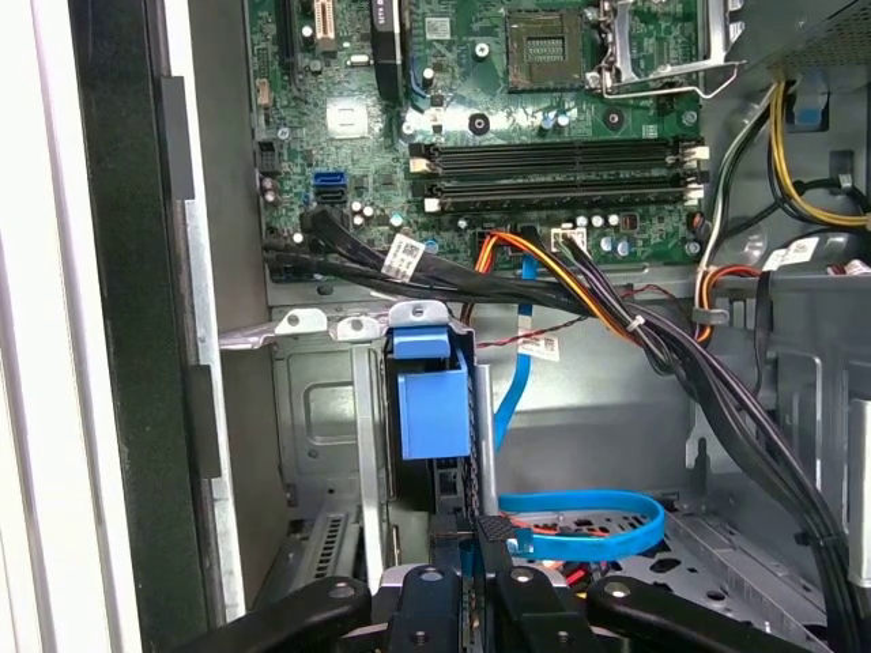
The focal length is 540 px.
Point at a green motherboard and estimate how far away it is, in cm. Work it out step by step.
Pixel: (497, 74)
Edges: (255, 132), (698, 132)
Span in the image = 698 − 255 = 443 px
True span ≈ 24.4 cm
Depth = focal length × true span / span in the image = 540 × 24.4 / 443 = 29.7 cm
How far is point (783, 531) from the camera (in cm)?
25.8
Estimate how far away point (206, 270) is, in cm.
14.6
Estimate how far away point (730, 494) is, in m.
0.30
